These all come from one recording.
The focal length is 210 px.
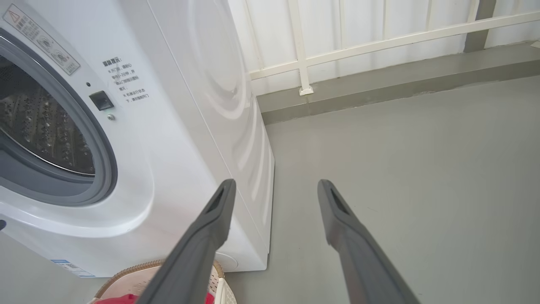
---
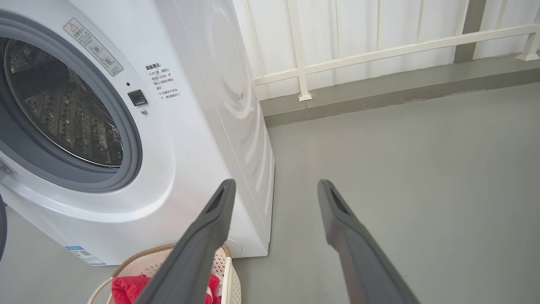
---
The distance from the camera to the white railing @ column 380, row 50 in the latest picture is 104.9 centimeters.
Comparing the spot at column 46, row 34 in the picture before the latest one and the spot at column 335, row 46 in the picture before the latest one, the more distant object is the spot at column 335, row 46 in the picture before the latest one.
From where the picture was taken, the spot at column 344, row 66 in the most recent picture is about 108.8 centimeters away.
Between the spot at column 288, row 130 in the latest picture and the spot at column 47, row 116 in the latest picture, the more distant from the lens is the spot at column 288, row 130 in the latest picture.
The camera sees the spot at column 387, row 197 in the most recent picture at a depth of 61.4 centimeters.
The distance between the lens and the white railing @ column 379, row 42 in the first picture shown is 97.3 centimeters.
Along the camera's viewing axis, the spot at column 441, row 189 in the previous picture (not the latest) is 55.0 centimeters out.
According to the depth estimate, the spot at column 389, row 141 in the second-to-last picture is 75.7 centimeters from the camera.
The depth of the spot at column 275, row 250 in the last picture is 56.4 centimeters.
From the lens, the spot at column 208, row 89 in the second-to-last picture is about 33.3 centimeters away.
